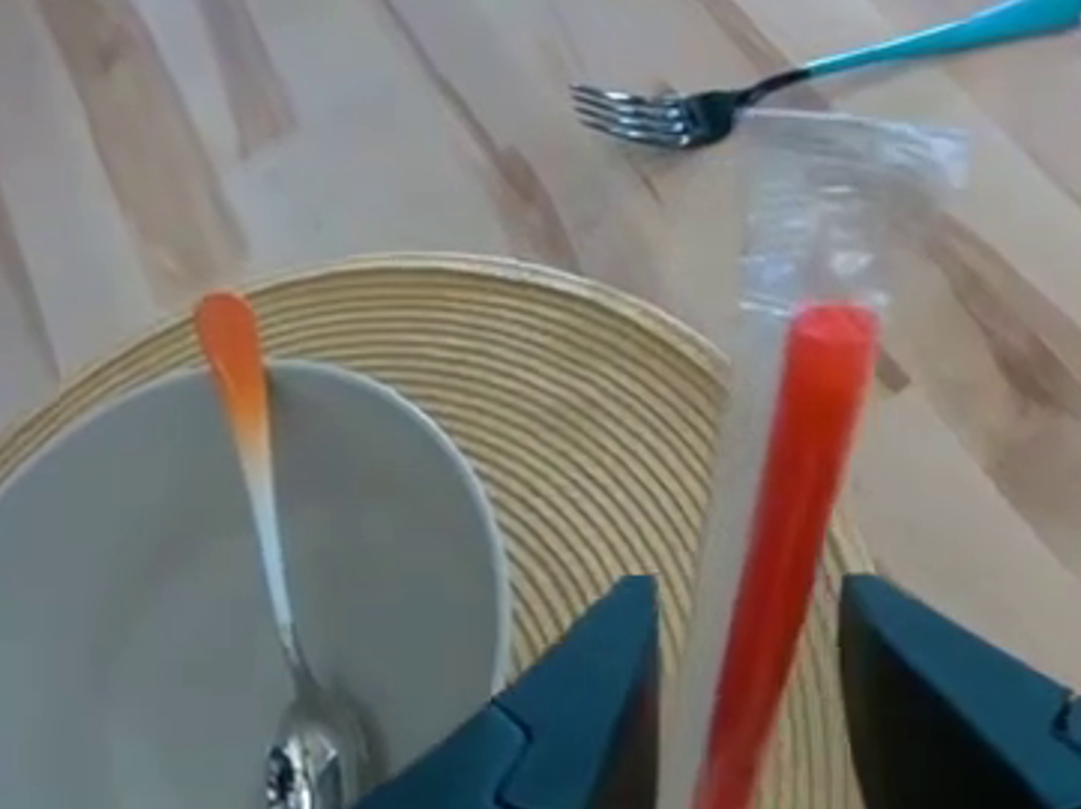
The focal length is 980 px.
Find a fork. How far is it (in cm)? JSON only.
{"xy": [672, 121], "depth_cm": 37.6}
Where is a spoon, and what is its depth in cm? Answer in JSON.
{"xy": [318, 750], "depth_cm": 28.1}
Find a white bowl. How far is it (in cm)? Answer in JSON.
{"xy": [94, 681], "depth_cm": 29.7}
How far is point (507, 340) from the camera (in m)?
0.35
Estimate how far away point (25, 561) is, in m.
0.28
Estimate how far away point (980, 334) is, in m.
0.33
